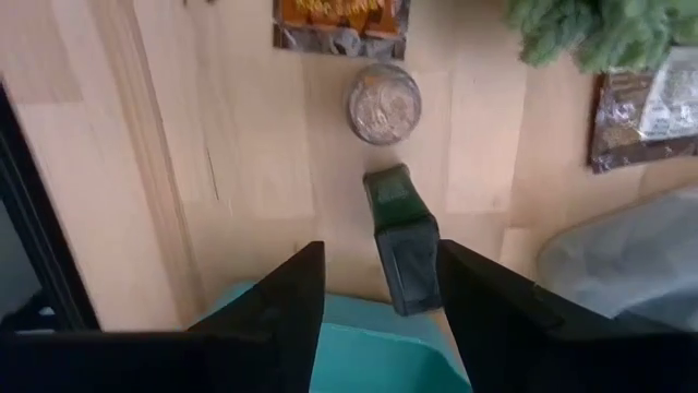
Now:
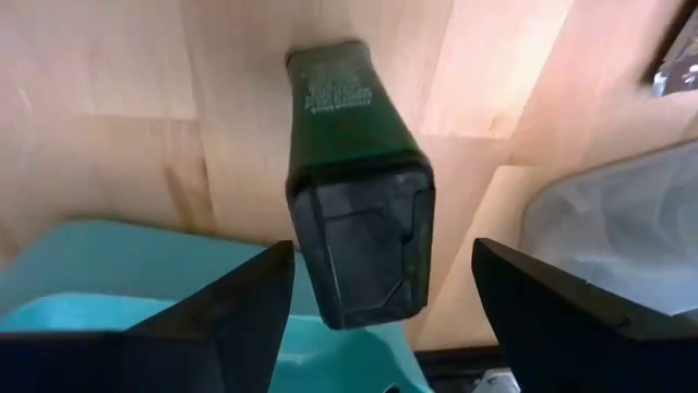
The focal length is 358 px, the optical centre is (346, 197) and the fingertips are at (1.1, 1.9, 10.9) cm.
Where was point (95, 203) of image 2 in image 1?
[252, 269]
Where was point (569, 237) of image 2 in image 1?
[569, 274]
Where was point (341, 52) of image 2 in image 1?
[393, 172]
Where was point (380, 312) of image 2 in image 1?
[422, 303]
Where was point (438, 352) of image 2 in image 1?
out of view
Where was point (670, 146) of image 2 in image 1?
[633, 202]
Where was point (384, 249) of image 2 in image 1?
[420, 263]
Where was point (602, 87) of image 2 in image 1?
[562, 171]
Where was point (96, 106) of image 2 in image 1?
[264, 208]
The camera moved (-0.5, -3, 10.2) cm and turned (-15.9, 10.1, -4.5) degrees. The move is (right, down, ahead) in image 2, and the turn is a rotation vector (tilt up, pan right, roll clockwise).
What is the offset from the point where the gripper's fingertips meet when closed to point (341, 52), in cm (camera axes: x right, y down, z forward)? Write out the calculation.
Match in image 1: (393, 172)
Lens distortion: small, but there's too little parallax to triangulate reliably
Depth by eye ≈ 12.7 cm
Right of the camera = (x − centre x) × depth ÷ focal length = (341 − 346) × 12.7 ÷ 358 = -0.2 cm
Down from the camera = (y − centre y) × depth ÷ focal length = (52 − 197) × 12.7 ÷ 358 = -5.1 cm
From the fingertips = (right, down, depth) − fingertips = (-0.2, -5.1, 12.7) − (1.1, 1.9, 10.9) = (-1.3, -7.0, 1.8) cm
Is that point where the fingertips would close? no
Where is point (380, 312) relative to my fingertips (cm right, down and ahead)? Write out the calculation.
Match in image 1: (422, 303)
Lens distortion: small
With the camera's turn undone = (422, 303) rotated by (15.9, -10.1, 4.5) degrees = (351, 202)
Disparity in y = 202 − 312 = -110 px
Pixels from centre = 202 − 197 = 5 px
Depth = (focal length × move down − pixels from centre × move ahead) ÷ disparity = (358 × (-3) − 5 × 10.2) ÷ (-110) = (-1074 − 51) ÷ (-110) = -1125 ÷ (-110) = 10.2 cm
Right of the camera = (x − centre x) × depth ÷ focal length = (380 − 346) × 10.2 ÷ 358 = 1.0 cm
Down from the camera = (y − centre y) × depth ÷ focal length = (312 − 197) × 10.2 ÷ 358 = 3.3 cm
From the fingertips = (right, down, depth) − fingertips = (1.0, 3.3, 10.2) − (1.1, 1.9, 10.9) = (-0.1, 1.4, -0.7) cm
Is that point where the fingertips would close? maybe
